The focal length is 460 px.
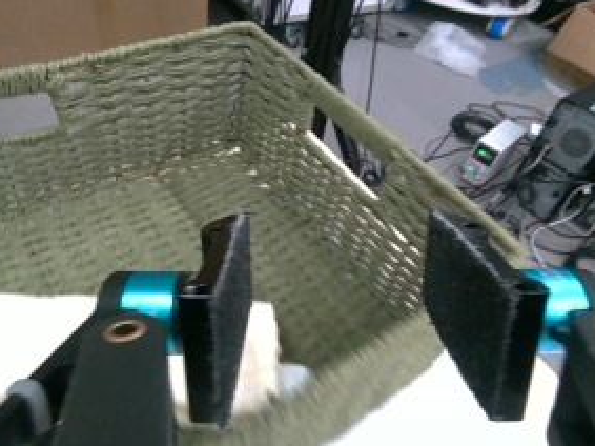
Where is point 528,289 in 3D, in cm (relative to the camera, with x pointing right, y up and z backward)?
(3.9, -1.1, -7.6)

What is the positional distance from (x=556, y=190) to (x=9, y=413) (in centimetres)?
153.0

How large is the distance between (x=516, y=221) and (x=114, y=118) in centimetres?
133.3

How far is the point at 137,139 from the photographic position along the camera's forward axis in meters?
0.348

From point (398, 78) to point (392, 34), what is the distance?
397 mm

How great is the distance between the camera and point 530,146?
138.4 centimetres

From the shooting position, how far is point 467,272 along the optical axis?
0.298ft

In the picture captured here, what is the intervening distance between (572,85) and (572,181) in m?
1.122

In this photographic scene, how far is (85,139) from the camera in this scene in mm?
321

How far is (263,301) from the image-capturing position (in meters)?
0.308

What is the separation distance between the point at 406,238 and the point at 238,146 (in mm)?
195

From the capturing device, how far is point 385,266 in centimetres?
30.2

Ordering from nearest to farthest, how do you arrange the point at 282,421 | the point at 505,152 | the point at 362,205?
the point at 282,421, the point at 362,205, the point at 505,152

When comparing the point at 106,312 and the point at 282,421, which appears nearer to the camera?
the point at 106,312

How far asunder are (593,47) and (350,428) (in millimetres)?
2323

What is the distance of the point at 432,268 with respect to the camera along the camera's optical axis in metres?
0.116

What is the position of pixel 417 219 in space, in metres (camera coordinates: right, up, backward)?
(0.069, 0.002, -0.264)

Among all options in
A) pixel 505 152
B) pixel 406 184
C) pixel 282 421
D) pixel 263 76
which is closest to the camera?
pixel 282 421

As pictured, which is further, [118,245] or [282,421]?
[118,245]

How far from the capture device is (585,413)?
2.68 inches

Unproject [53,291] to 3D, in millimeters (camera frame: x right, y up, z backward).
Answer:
(-158, -44, -291)

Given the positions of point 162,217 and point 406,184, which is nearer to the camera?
point 406,184

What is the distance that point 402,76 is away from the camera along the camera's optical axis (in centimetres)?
198.1
